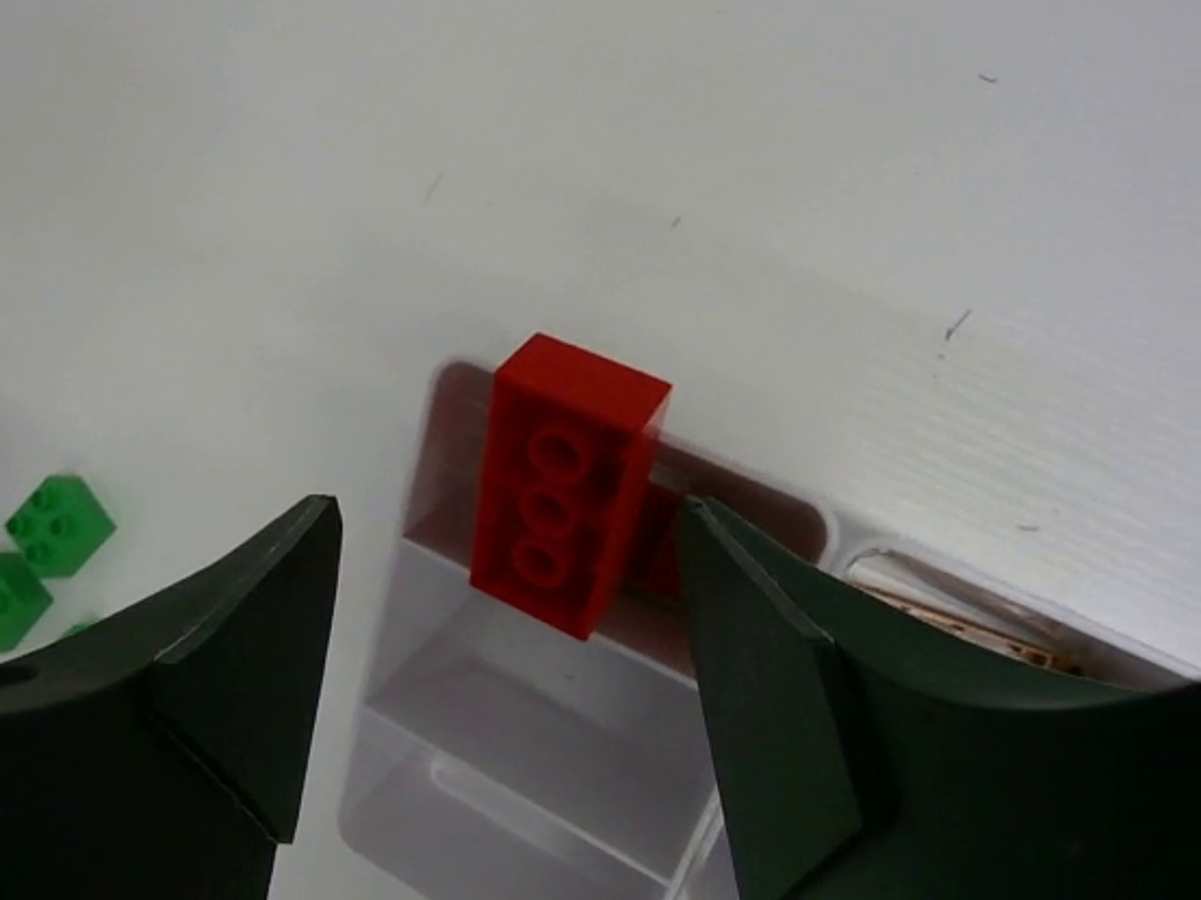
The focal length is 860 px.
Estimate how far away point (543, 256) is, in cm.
33.9
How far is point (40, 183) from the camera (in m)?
0.418
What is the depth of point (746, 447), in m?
0.306
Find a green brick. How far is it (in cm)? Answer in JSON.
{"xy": [61, 525], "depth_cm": 35.8}
